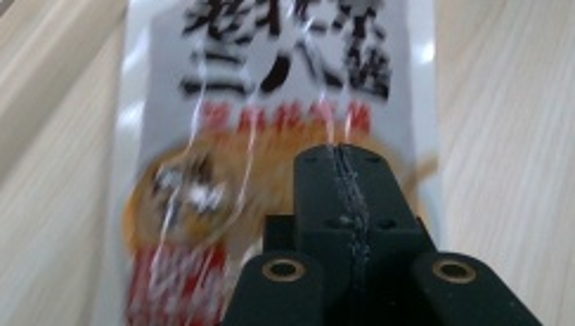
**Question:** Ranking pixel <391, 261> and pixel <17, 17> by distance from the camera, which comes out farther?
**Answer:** pixel <17, 17>

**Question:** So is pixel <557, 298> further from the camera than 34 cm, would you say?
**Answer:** No.

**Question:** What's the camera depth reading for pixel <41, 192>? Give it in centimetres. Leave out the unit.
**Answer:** 13.8

